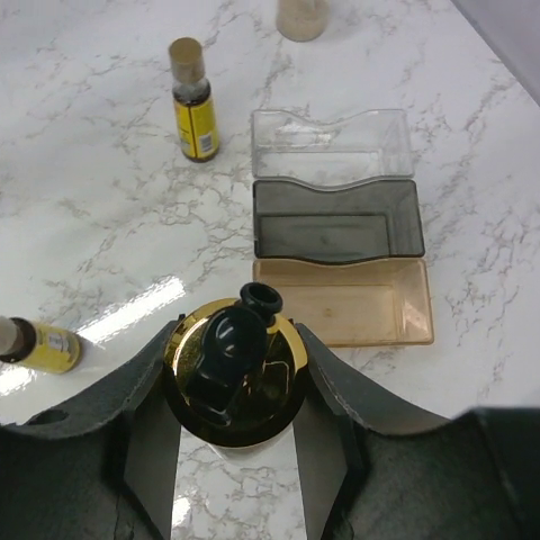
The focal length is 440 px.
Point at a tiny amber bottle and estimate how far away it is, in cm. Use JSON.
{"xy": [35, 345], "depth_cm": 35.0}
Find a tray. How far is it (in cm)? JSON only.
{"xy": [372, 303], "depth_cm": 46.1}
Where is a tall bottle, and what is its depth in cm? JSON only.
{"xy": [197, 134], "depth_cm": 45.2}
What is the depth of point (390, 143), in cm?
51.2
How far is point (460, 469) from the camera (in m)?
0.037
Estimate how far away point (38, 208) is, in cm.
49.1
